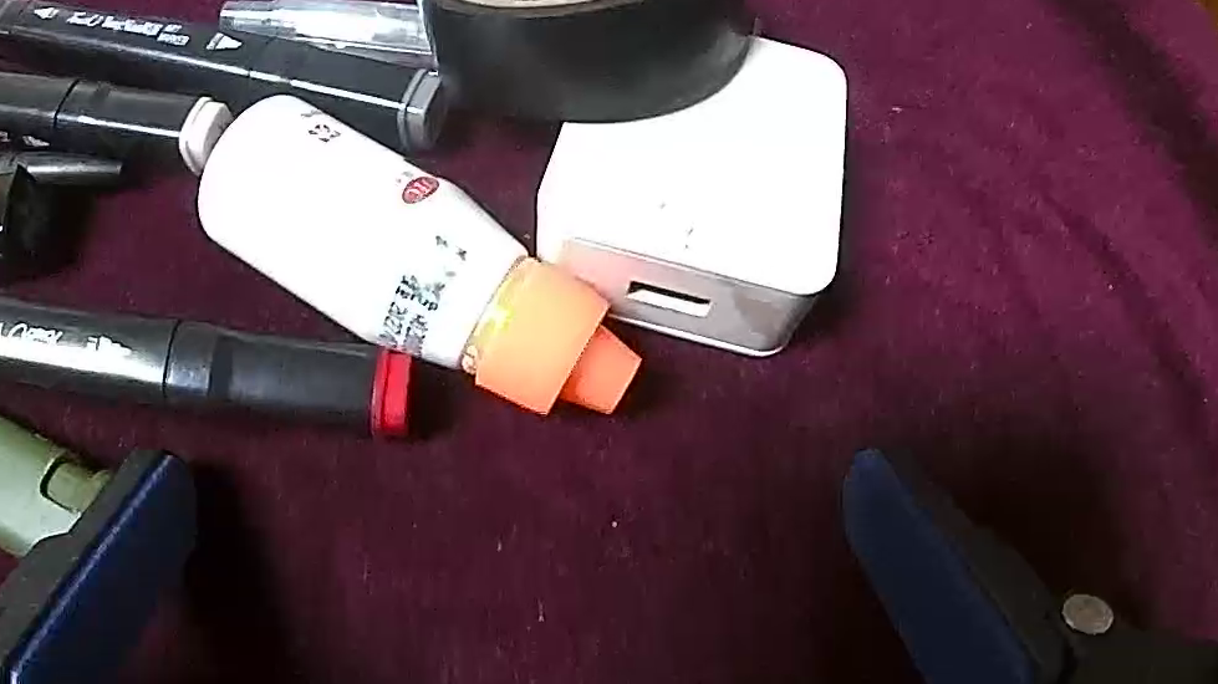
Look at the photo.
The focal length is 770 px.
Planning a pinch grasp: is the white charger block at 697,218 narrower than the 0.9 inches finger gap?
No
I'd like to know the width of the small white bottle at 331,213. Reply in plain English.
A gripper closing on the small white bottle at 331,213 needs an opening of about 1.0 inches.
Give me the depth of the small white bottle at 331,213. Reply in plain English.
The camera depth at the small white bottle at 331,213 is 4.2 inches.
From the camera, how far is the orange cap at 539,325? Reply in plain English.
The orange cap at 539,325 sits 4.1 inches from the camera.
